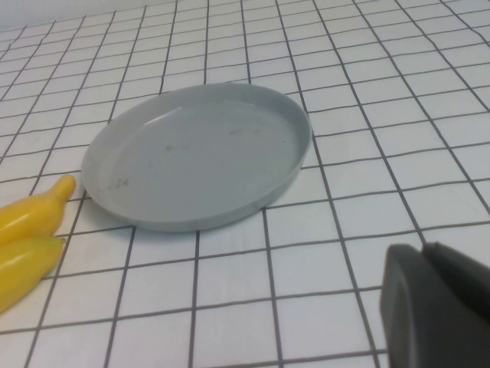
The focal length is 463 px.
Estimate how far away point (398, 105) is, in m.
0.420
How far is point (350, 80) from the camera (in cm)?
46.7
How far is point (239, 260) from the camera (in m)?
0.306
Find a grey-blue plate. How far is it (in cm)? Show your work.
Location: (199, 157)
Edge pixels: (82, 185), (311, 132)
Apparent size = √((311 - 82)² + (185 - 132)²) = 235 px
True size ≈ 18.7 cm
Depth = focal length · true size / apparent size = 463 · 18.7 / 235 = 36.8 cm
